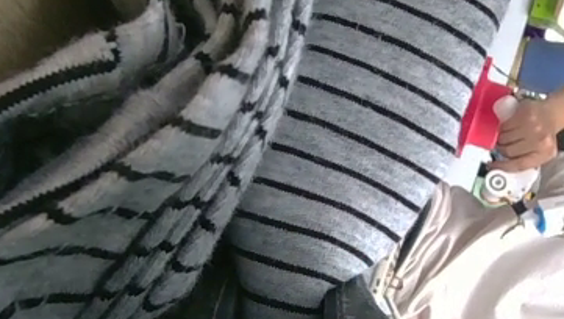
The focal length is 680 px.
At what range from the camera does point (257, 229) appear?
0.115 metres

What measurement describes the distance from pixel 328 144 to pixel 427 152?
1.8 cm

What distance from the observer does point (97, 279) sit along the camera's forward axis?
80 millimetres

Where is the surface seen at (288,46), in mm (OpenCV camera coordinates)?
(1, -15, 92)

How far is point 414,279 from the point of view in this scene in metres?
1.154

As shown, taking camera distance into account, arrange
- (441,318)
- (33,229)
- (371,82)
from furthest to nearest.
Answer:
(441,318) > (371,82) > (33,229)

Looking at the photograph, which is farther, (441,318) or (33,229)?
(441,318)

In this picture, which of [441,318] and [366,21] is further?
[441,318]

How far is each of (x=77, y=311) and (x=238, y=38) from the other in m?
0.037

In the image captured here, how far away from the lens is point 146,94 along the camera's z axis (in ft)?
0.242

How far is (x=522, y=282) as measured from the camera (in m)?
1.144

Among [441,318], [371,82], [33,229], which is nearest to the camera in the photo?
[33,229]

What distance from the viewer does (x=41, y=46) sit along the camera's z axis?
0.243 feet

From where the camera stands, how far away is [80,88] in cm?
6.8

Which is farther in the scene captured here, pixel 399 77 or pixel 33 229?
pixel 399 77

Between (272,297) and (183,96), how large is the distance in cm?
5.3

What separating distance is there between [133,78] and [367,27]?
54mm

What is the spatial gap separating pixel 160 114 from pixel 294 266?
50 millimetres

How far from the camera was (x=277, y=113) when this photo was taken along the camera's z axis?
98 mm

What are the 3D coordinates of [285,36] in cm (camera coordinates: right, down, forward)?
(0.1, -1.5, 8.4)

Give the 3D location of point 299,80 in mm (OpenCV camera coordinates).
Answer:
(3, -14, 115)

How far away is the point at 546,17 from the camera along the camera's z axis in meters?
2.438

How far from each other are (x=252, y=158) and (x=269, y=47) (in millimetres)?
22
